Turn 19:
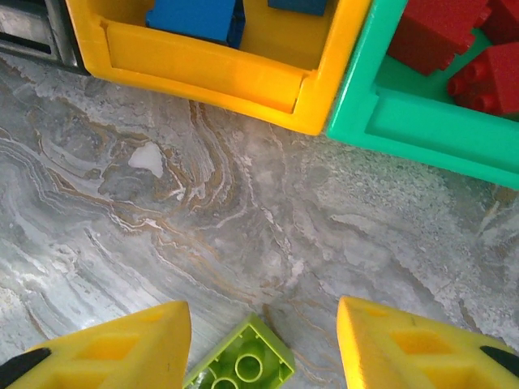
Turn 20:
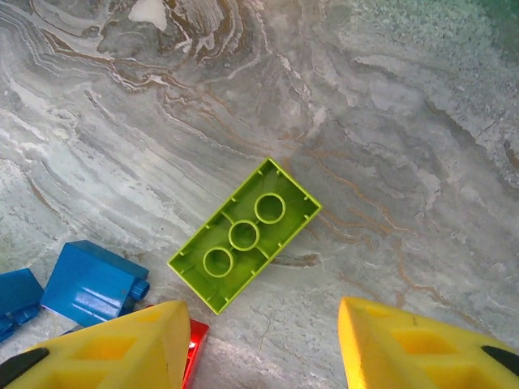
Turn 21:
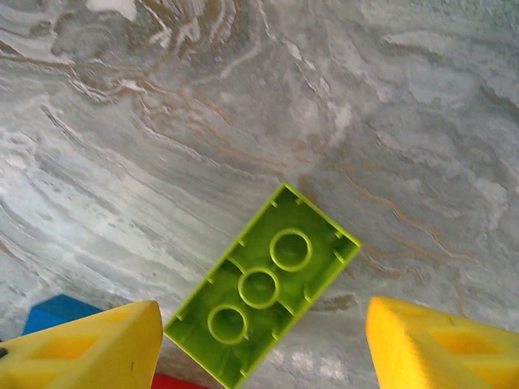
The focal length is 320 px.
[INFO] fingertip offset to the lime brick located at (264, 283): Right 0 millimetres, up 0 millimetres and forward 13 millimetres
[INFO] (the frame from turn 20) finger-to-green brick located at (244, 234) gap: 50 millimetres
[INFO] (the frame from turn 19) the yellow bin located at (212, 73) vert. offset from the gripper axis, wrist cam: Up 61 millimetres
